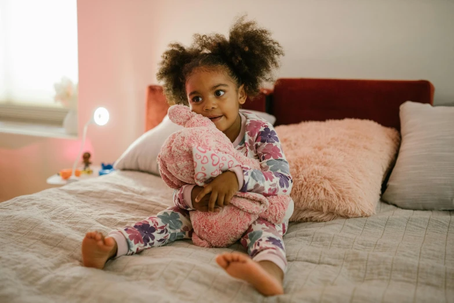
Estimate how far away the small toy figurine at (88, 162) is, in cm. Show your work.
Opposite edges: (87, 151), (87, 174)
Actual size ≈ 14.3 cm
Apparent size = 174 − 151 = 23 px
Focal length ≈ 360 px
Depth = focal length × actual size ÷ apparent size = 360 × 14.3 ÷ 23 = 223.8 cm
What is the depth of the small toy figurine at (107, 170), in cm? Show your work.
Opposite edges: (99, 169), (114, 169)
Actual size ≈ 9.2 cm
Apparent size = 114 − 99 = 15 px
Depth = focal length × actual size ÷ apparent size = 360 × 9.2 ÷ 15 = 220.8 cm
